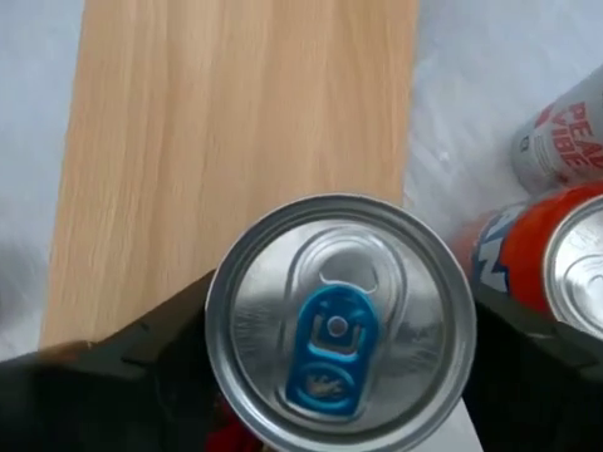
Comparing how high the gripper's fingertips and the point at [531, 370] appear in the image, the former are higher.
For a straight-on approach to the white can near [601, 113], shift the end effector 105 mm right and 42 mm up.
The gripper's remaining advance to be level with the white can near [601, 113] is 65 mm.
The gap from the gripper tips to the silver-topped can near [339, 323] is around 29 mm.
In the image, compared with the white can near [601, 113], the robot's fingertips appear lower.
